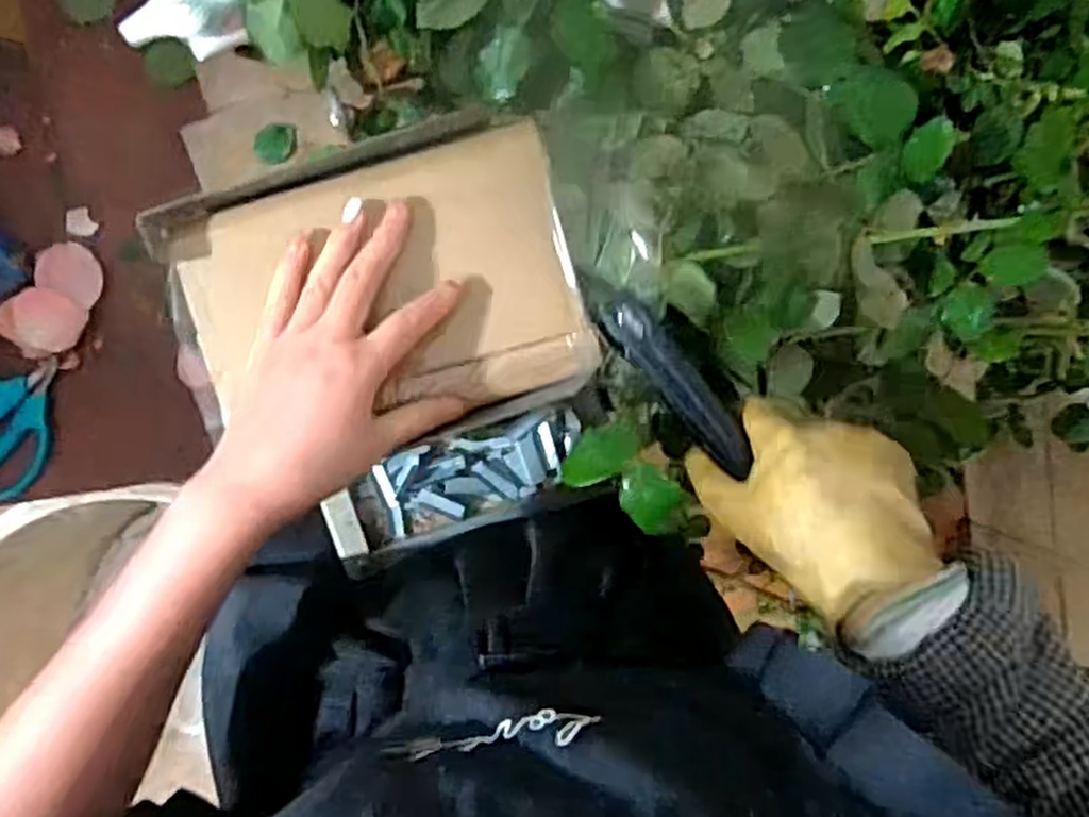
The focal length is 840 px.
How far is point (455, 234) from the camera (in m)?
0.465
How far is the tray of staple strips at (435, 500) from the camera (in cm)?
62.9
